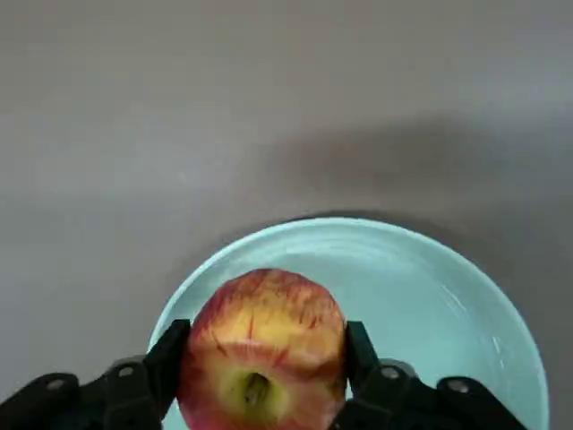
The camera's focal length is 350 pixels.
(1) How far ahead along the tool axis is the plate at (429,304) from the TCP?
Solution: About 21 millimetres.
(2) What about the apple at (262,350), within 77 millimetres of the jaw tips?
Solution: Yes.
(3) Tell me how to nudge the arm so it's aiming right at the plate at (429,304).
Solution: 79 millimetres right / 6 millimetres up.
